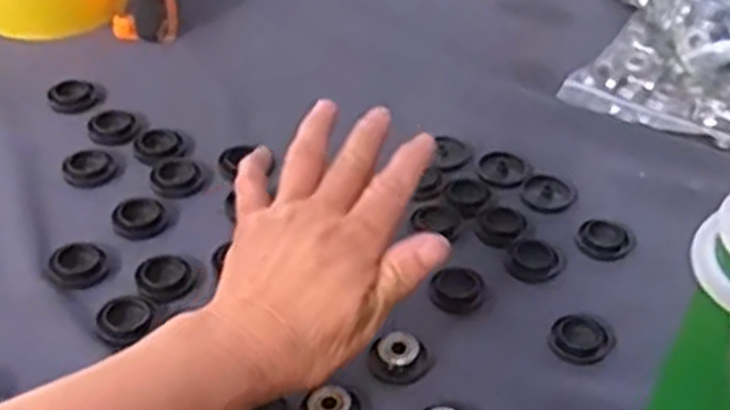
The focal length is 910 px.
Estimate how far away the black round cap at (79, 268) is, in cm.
52.4
